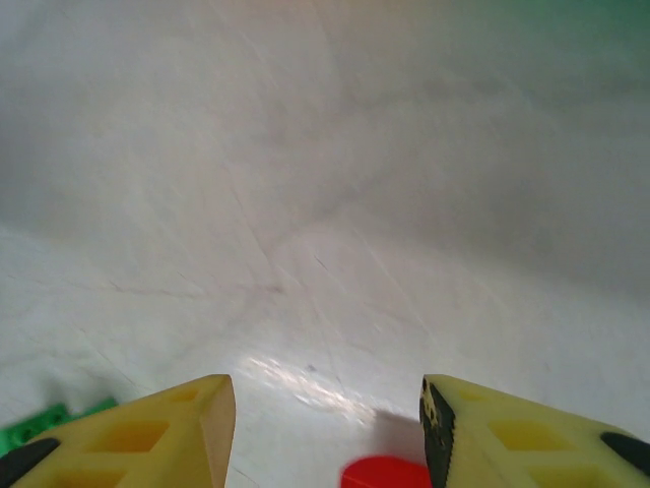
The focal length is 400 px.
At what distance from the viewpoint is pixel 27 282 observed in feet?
0.784

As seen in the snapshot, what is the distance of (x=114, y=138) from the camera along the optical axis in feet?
0.657

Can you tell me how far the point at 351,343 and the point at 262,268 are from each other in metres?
0.049

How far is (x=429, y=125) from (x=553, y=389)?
0.324 ft

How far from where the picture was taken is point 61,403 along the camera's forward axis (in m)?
0.236

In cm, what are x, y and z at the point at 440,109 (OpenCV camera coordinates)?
(4.2, -4.7, 13.8)

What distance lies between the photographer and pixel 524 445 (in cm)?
7.1

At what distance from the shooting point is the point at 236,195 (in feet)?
0.572

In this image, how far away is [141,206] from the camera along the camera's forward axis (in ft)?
0.646

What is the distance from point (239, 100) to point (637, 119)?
0.462ft

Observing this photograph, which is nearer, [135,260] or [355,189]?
[355,189]

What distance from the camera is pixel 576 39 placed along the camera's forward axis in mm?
121

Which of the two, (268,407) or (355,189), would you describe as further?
(268,407)

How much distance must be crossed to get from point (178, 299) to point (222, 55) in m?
0.113

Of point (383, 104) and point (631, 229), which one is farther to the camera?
point (383, 104)

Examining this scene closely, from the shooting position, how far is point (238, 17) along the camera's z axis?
6.55 inches

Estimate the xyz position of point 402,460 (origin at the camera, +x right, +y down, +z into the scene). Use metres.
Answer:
(0.032, 0.083, 0.153)
